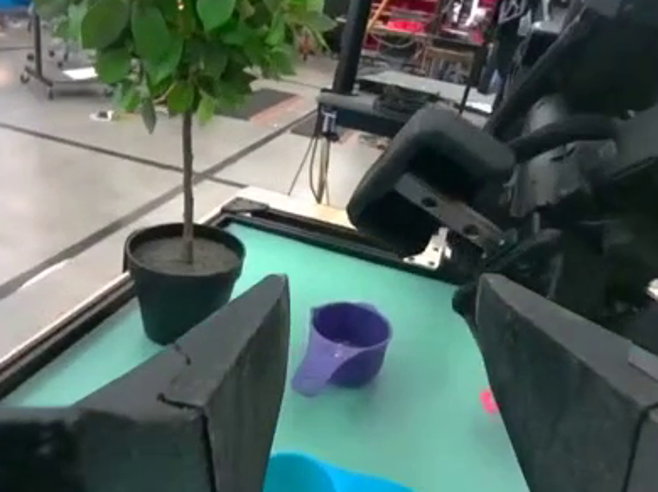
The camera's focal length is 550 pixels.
> camera image wise should i go up or down to be aiming at the blue cup located at (306, 477)
Answer in a sentence.
Nudge it down.
> Going 710 millimetres along the direction the fingers point: short of the black plant pot located at (183, 290) still?
no
> Along the gripper's pointing direction, how far is the fingertip plane from the blue cup located at (306, 477)? (Unit: mm) Tell me briefly.
Approximately 214 millimetres.
> So is the blue cup located at (306, 477) left of the fingers, or right of them? Answer in a sentence.
I'm going with left.
